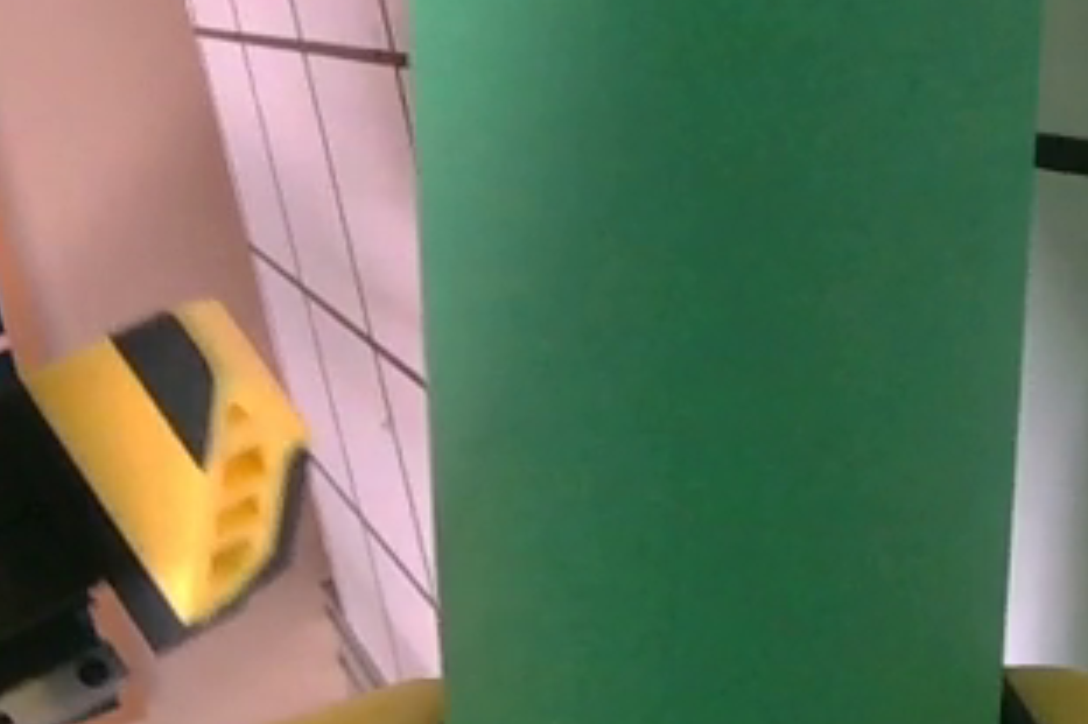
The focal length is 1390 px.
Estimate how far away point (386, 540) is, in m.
0.54
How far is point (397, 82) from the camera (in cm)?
35.3
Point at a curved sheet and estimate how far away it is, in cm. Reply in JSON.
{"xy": [722, 78], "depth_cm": 6.2}
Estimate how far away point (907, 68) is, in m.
0.06
